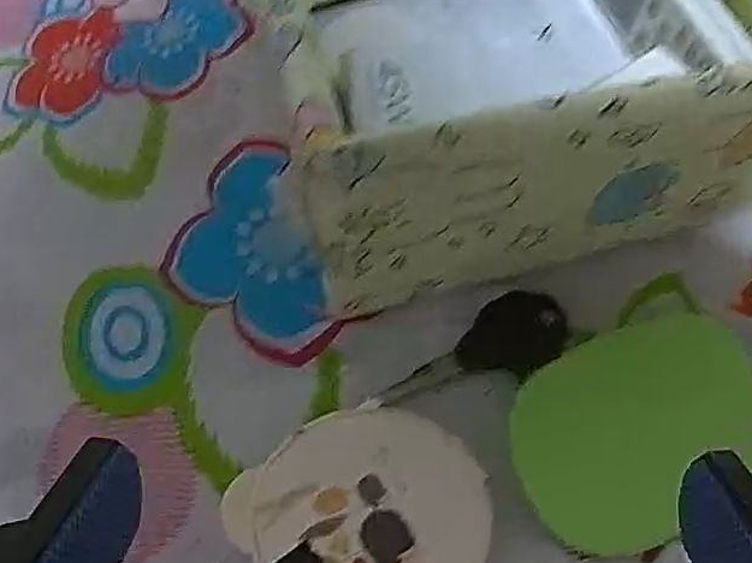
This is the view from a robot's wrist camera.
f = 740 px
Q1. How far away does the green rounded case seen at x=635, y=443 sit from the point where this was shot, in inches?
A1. 9.1 in

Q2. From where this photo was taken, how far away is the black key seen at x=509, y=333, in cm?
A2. 25.4 cm

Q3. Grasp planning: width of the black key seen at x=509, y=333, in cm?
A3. 2.9 cm

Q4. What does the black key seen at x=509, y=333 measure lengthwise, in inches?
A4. 1.6 in

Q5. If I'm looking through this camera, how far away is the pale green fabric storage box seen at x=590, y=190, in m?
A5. 0.219 m

